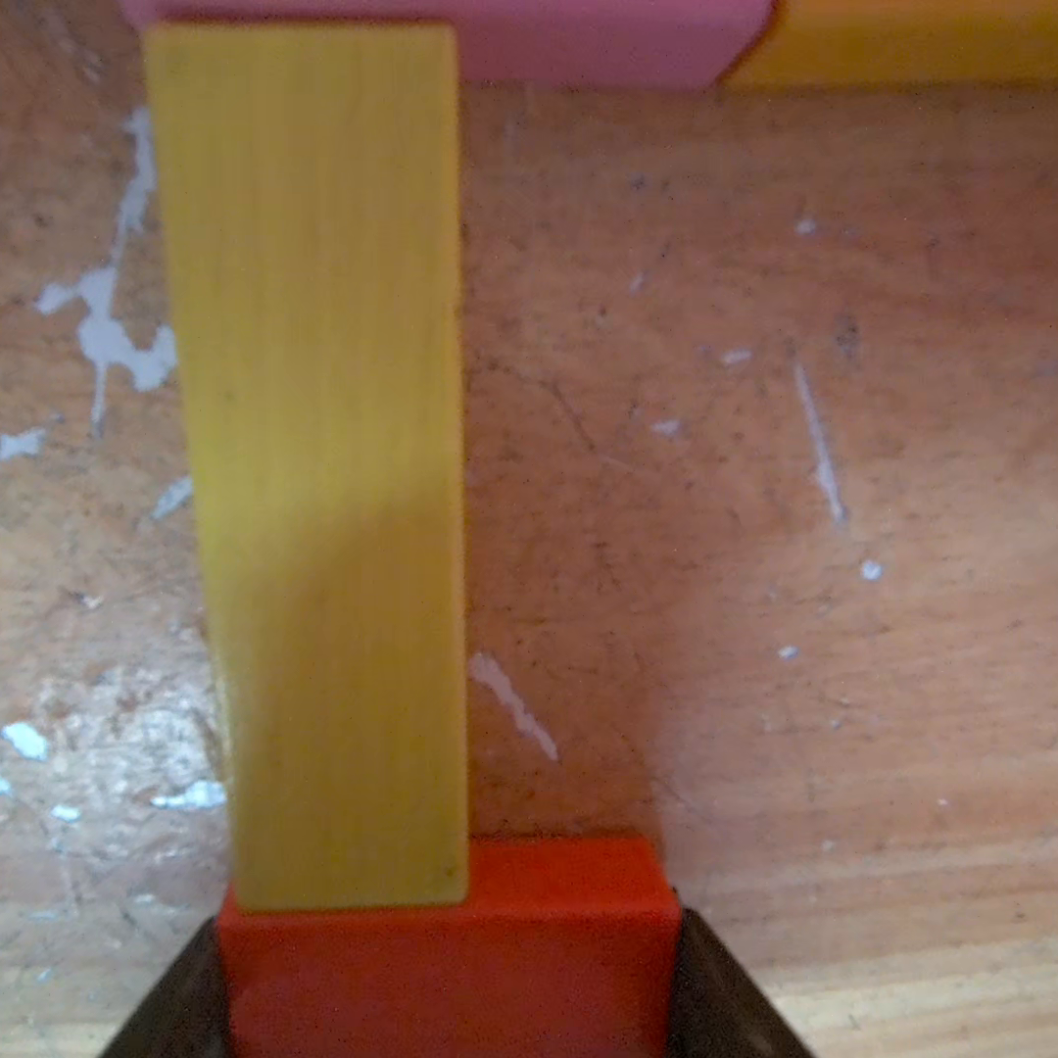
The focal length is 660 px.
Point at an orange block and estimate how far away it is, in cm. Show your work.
Location: (502, 993)
Edges: (227, 976), (673, 960)
Size in pixels = √((673 − 227)² + (976 − 960)²) = 446 px
True size ≈ 5.8 cm
Distance = focal length × true size / size in pixels = 660 × 5.8 / 446 = 8.6 cm
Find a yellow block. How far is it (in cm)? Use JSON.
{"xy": [835, 42], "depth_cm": 6.6}
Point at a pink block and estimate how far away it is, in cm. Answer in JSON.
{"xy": [560, 42], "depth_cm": 6.7}
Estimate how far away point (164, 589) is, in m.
0.090
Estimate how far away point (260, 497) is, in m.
0.073
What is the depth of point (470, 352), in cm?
8.4
